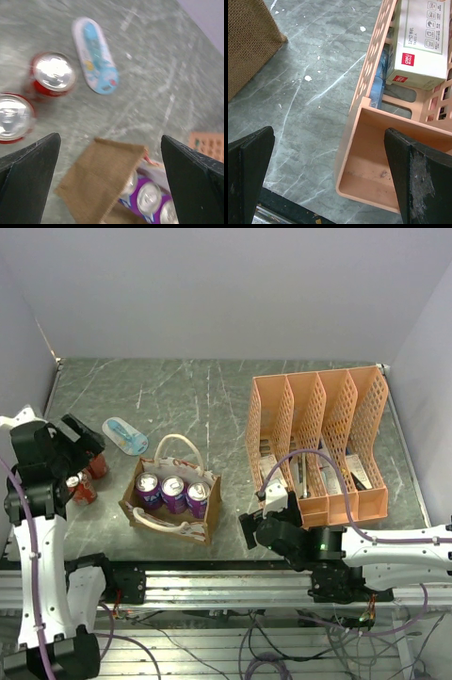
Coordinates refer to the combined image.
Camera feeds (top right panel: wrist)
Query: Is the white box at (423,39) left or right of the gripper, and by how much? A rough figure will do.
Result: Should be 0.09 metres right.
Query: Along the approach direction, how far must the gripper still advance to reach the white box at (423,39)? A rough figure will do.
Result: It's 0.10 metres.
